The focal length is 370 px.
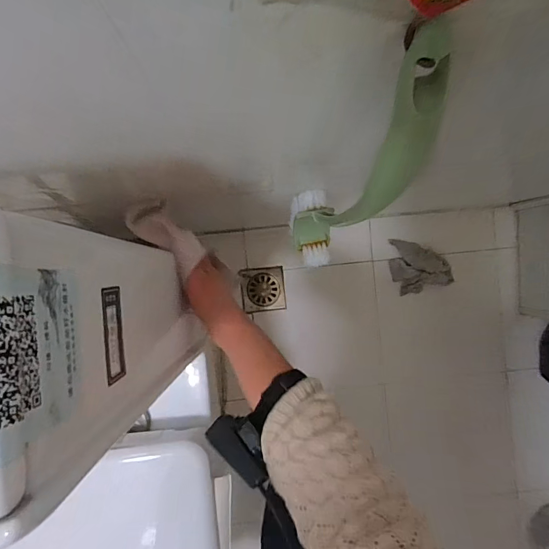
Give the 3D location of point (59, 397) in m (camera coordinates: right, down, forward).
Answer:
(-0.098, 0.056, 0.171)

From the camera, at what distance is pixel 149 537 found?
68.8 cm

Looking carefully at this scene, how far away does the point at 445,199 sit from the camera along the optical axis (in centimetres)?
96.6

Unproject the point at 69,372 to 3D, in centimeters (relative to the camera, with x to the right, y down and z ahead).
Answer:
(-10.0, 4.8, 18.1)

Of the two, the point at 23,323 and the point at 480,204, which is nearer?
the point at 23,323

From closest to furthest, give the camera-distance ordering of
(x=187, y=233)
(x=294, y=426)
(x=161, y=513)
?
(x=294, y=426) → (x=187, y=233) → (x=161, y=513)

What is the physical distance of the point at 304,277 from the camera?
2.881ft

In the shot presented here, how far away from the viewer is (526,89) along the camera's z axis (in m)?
0.807

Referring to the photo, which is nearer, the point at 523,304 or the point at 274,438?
the point at 274,438

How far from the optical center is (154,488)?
0.713 m

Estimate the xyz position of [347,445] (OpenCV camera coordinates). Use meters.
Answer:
(0.060, 0.142, 0.310)

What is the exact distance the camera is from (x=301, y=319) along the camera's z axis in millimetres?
882

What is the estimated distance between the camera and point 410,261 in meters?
0.874

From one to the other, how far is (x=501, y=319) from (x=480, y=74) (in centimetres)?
57.3

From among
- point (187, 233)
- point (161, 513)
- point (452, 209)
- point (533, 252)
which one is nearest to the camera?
point (187, 233)

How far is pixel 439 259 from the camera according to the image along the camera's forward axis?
0.880m

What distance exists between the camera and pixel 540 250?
84.0 cm

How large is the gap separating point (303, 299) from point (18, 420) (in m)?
0.762

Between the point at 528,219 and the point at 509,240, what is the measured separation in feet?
0.207

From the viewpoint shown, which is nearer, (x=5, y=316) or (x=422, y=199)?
(x=5, y=316)

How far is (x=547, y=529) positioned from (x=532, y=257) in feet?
2.121

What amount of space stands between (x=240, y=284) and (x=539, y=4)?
0.844 meters

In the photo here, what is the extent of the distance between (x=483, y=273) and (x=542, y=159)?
28.1 centimetres
